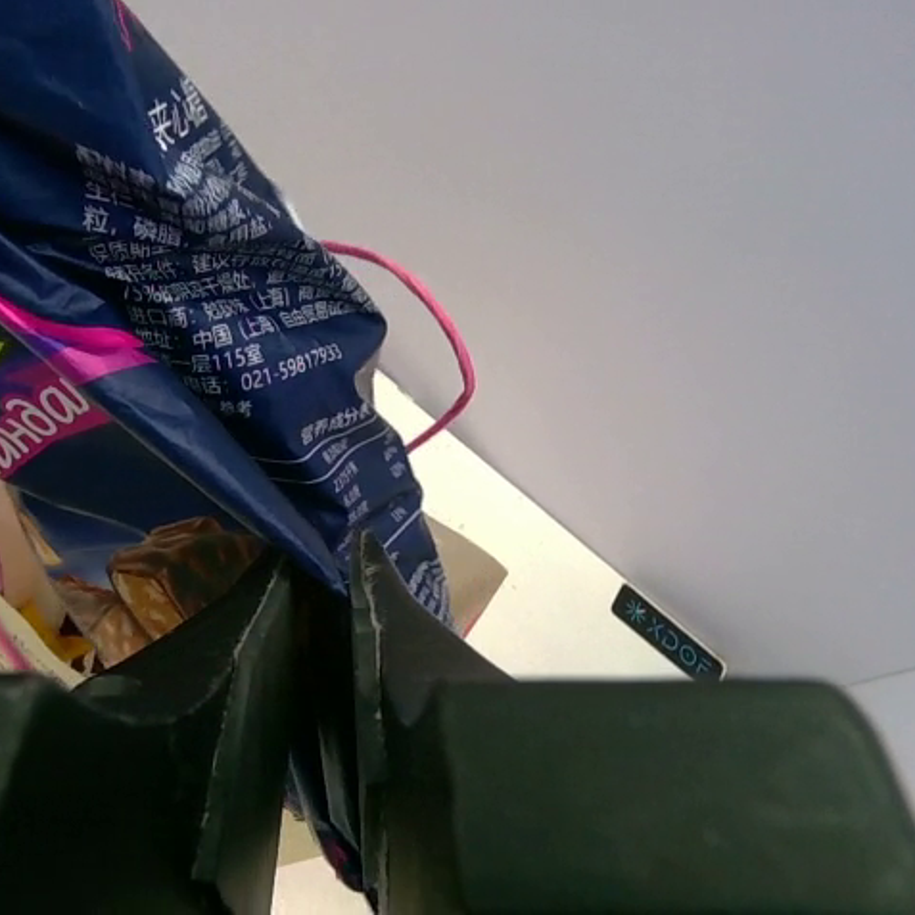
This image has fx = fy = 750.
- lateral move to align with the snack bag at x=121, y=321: left by 3 cm
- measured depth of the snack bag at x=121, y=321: 11 cm
